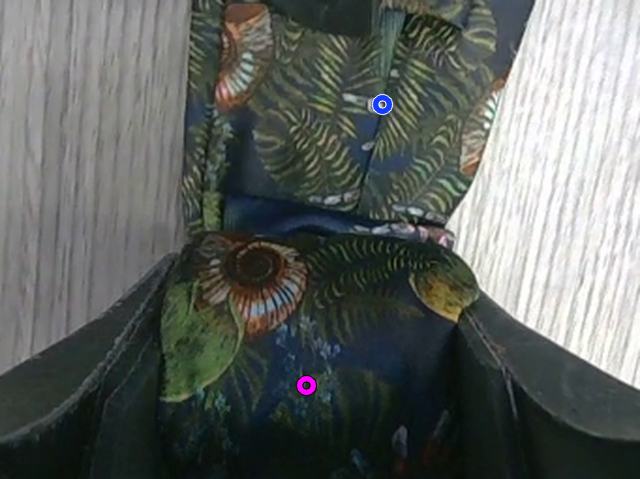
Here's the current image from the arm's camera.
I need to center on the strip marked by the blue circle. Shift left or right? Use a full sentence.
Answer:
In this image, the strip marked by the blue circle sits on the gripper's right.
